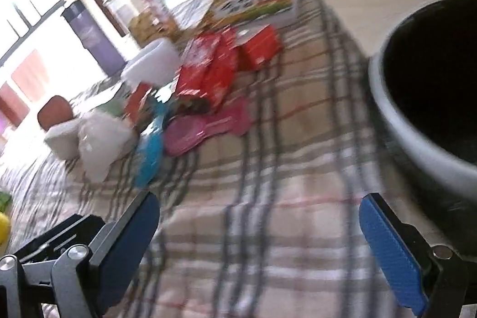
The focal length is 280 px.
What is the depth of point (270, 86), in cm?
24.8
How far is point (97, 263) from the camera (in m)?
0.067
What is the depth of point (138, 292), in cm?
17.2
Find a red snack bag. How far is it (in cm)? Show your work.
Position in the image: (259, 46)
Edge pixels: (254, 28), (262, 66)
Span in pixels = √((262 − 254)² + (66 − 28)²) = 39 px
Physical span ≈ 4.1 cm
Depth = focal length × physical span ÷ span in pixels = 280 × 4.1 ÷ 39 = 29.4 cm
